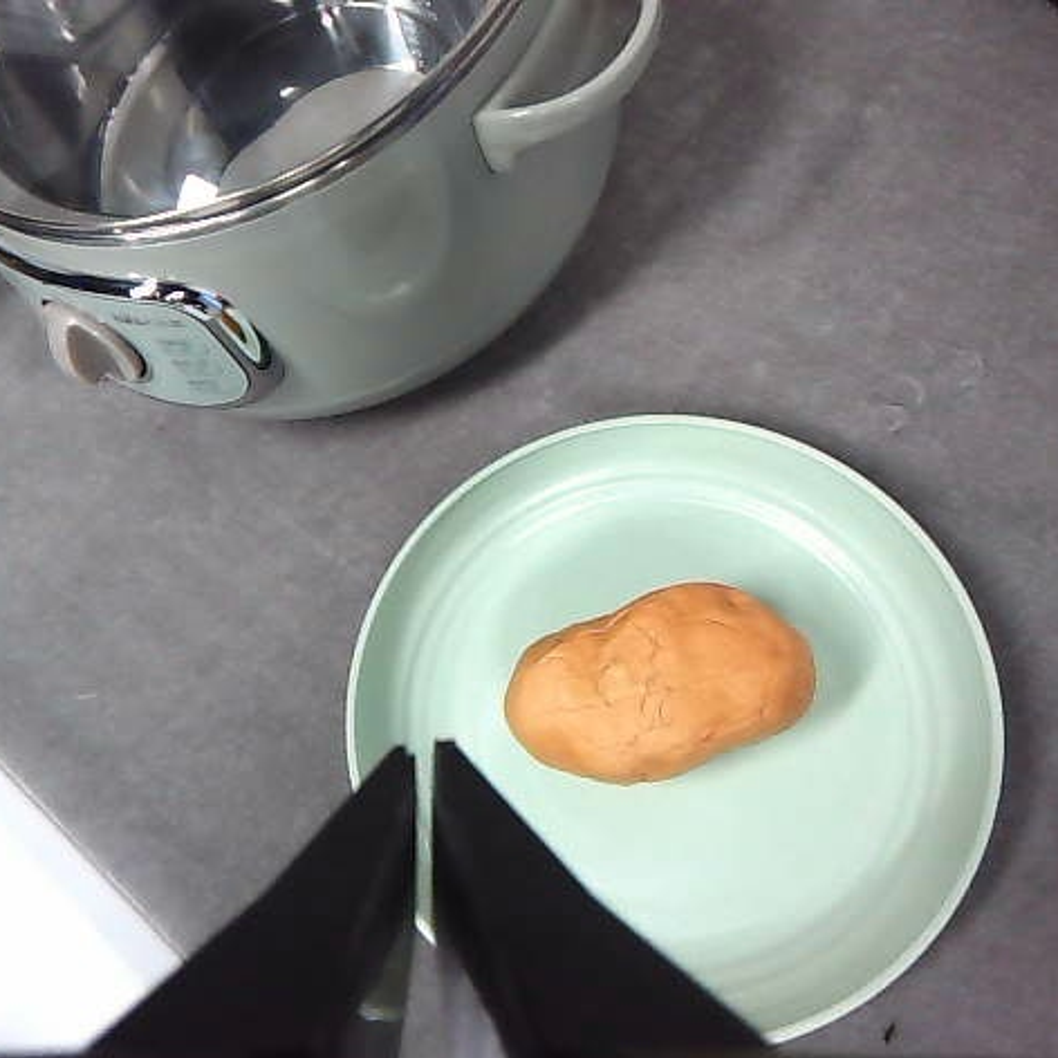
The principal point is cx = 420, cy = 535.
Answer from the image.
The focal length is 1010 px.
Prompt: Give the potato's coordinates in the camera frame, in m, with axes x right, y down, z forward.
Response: (0.077, 0.040, 0.293)

